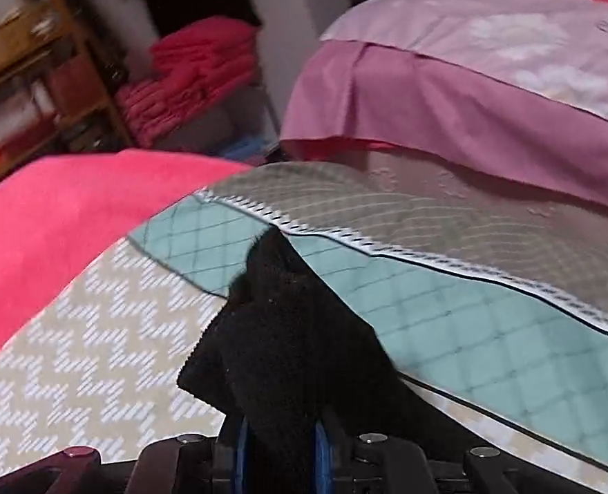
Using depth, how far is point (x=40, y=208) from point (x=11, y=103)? 1259mm
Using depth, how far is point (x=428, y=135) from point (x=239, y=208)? 465mm
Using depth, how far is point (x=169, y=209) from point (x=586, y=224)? 599mm
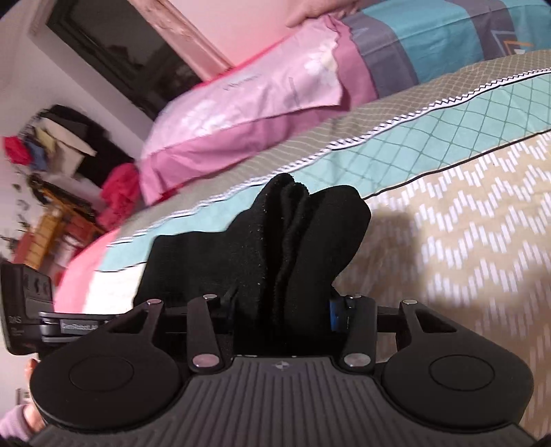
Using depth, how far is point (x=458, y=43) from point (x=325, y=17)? 490mm
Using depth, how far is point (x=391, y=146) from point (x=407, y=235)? 111mm
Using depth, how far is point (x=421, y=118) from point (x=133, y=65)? 2053mm
